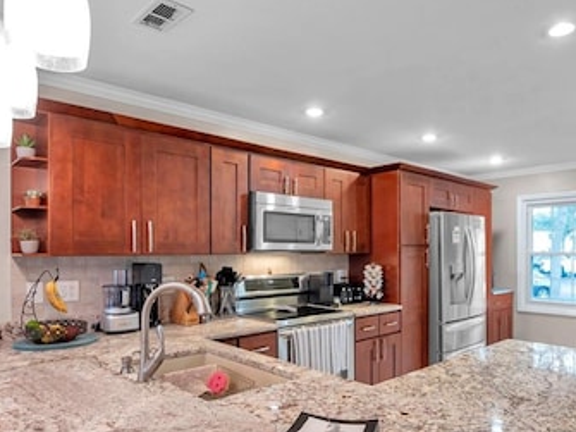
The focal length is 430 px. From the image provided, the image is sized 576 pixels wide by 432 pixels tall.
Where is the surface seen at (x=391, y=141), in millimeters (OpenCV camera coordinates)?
(1066, -724, 4299)

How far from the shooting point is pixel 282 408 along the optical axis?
1207 mm

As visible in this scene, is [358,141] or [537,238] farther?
[537,238]

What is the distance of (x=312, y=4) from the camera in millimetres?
2020

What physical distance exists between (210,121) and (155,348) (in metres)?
1.98

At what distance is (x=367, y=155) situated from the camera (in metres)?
4.72

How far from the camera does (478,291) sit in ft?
14.1

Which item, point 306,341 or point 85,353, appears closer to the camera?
point 85,353

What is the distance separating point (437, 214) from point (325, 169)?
118 centimetres

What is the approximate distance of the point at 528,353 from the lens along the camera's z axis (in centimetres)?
164

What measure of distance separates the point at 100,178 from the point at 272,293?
163 cm

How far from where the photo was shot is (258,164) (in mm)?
3520

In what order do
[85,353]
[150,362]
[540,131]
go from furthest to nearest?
[540,131] > [85,353] > [150,362]

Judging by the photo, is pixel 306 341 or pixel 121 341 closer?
pixel 121 341

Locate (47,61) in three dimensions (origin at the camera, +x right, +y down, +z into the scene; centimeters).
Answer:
(-58, -37, 119)

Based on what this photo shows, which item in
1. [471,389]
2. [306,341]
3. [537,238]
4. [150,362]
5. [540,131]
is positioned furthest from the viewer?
[537,238]

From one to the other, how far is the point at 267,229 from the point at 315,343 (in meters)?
0.95

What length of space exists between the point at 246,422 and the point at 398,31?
195cm

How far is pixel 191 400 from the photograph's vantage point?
133 centimetres

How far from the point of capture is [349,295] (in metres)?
4.06

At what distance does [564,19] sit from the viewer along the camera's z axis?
1.98 metres

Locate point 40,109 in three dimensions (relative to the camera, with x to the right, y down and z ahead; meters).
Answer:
(-1.32, -0.56, 2.62)

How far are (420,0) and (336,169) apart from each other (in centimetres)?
217
